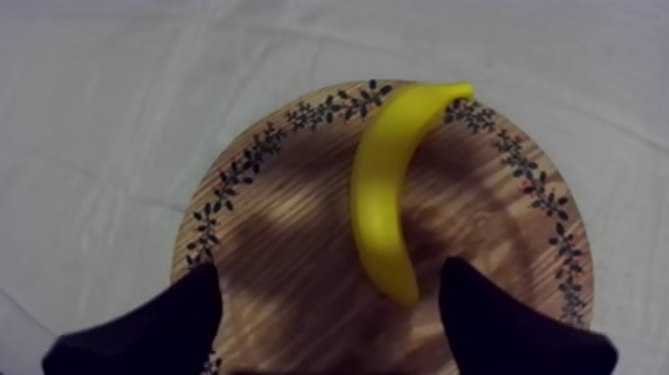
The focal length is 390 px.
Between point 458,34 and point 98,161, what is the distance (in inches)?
12.76

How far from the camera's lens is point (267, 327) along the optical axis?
0.257 meters

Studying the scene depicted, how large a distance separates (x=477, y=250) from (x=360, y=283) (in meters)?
0.082

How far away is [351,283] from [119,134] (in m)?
0.234

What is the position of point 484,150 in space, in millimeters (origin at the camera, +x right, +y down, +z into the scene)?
(95, -26, 252)

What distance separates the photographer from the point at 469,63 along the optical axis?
0.893 feet

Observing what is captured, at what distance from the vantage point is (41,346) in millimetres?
278

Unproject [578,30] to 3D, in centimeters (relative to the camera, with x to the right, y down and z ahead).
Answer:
(19.9, -13.5, 26.7)

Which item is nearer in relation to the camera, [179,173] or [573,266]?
[573,266]

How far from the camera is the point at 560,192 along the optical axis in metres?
0.240

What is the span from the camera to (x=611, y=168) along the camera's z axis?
250 mm

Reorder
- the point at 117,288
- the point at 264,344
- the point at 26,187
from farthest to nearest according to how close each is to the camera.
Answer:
the point at 26,187
the point at 117,288
the point at 264,344

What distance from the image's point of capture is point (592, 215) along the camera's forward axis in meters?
0.247

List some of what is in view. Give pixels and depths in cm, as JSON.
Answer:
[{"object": "banana", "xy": [379, 188], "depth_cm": 22.7}, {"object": "wooden board", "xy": [289, 229], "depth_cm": 26.5}]

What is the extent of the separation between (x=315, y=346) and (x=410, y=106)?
0.173m

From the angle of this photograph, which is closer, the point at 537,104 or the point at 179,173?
the point at 537,104

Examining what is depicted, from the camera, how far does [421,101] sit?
0.768 feet

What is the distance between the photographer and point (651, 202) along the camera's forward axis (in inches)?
9.53
